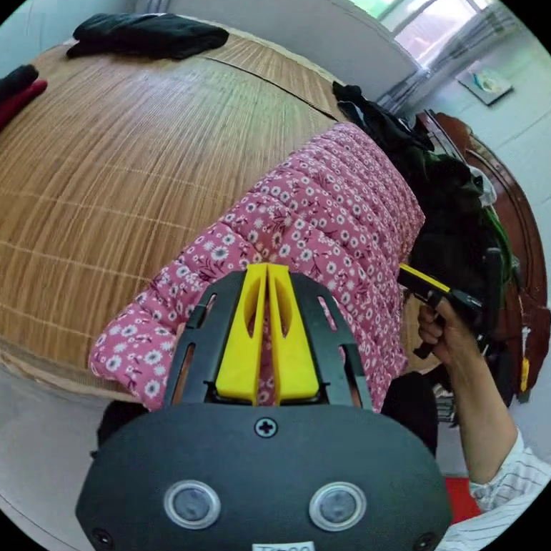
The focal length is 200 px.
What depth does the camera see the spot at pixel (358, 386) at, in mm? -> about 65 millimetres
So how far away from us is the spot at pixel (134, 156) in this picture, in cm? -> about 21.6 centimetres
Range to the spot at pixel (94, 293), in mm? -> about 158 millimetres
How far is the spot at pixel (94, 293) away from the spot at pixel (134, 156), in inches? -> about 7.8 inches
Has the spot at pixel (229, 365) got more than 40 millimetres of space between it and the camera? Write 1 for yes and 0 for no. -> 1
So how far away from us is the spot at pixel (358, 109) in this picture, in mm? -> about 634 millimetres
